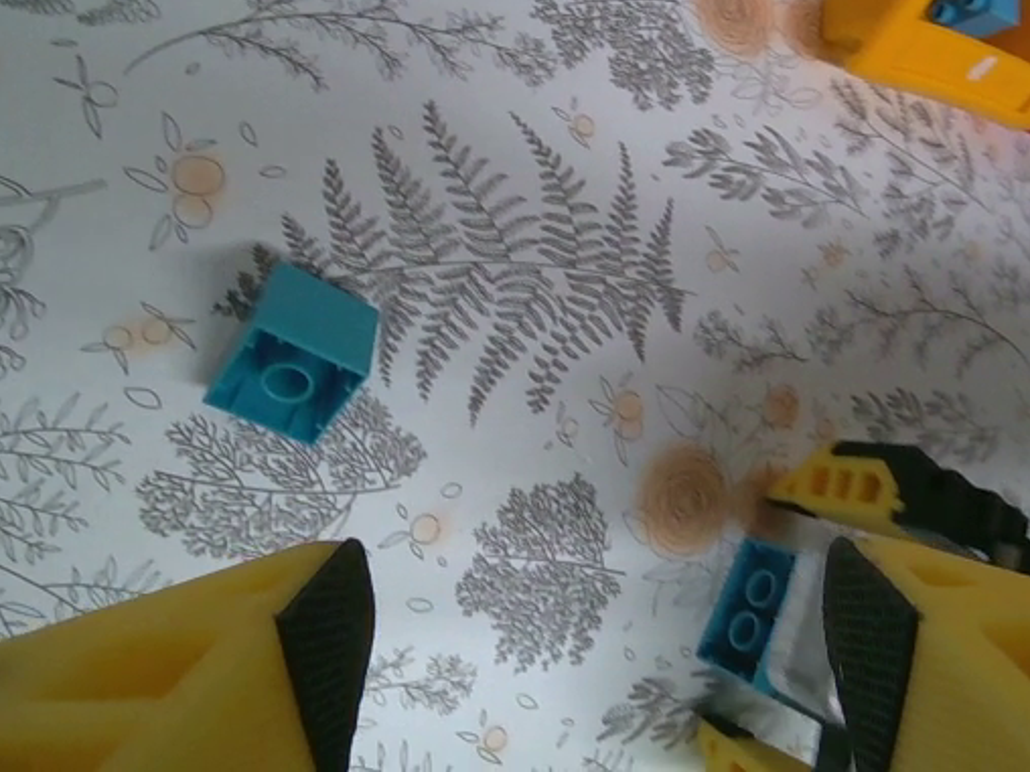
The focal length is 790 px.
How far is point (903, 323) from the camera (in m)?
0.356
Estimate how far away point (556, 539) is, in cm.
26.3
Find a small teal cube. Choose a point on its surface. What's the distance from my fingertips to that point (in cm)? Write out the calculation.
Where the fingertips would meet: at (597, 575), depth ~ 9.4 cm
Small teal cube: at (292, 351), depth ~ 20.3 cm
Forward = object depth - fingertip depth = 20.3 - 9.4 = 10.9 cm
Right of the fingertips ~ -7.7 cm
Down from the fingertips ~ -1.8 cm
Distance = sqrt(forward**2 + right**2 + down**2) = sqrt(10.9**2 + (-7.7)**2 + (-1.8)**2) = 13.5 cm
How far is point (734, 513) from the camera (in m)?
0.301
